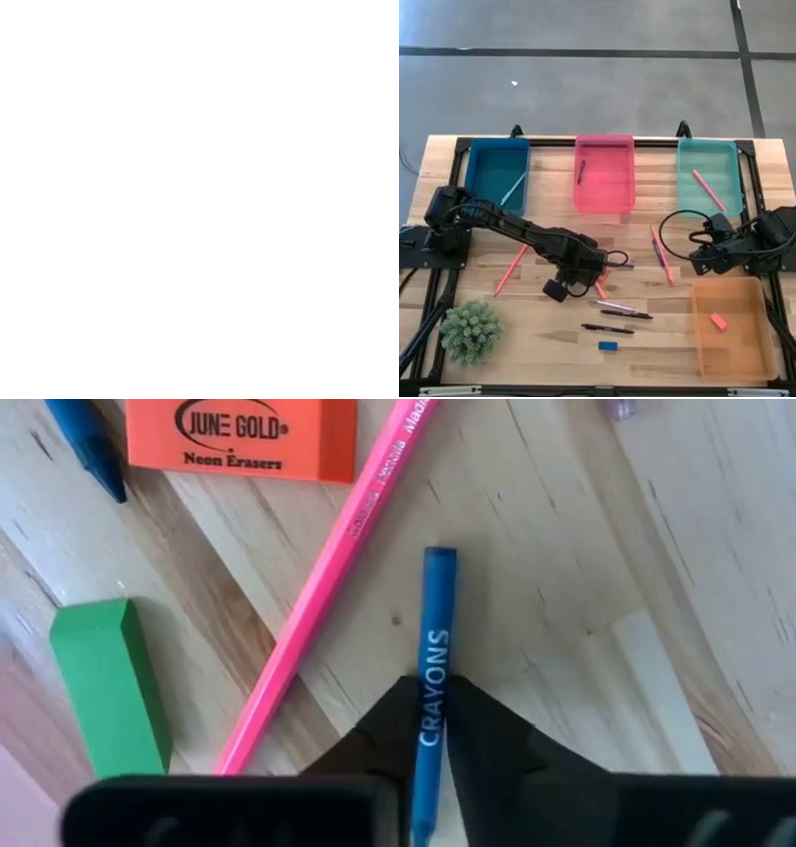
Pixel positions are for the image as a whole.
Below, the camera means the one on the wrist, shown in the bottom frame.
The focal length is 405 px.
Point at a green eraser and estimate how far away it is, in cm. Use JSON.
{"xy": [110, 686], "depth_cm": 10.3}
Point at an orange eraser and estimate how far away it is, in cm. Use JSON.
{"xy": [243, 438], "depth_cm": 8.4}
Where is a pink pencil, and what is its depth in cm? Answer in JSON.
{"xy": [330, 586], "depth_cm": 9.2}
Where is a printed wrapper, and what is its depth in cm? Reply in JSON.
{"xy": [429, 725], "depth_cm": 9.7}
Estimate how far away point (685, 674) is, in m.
0.099
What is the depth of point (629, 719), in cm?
10.3
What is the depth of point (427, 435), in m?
0.087
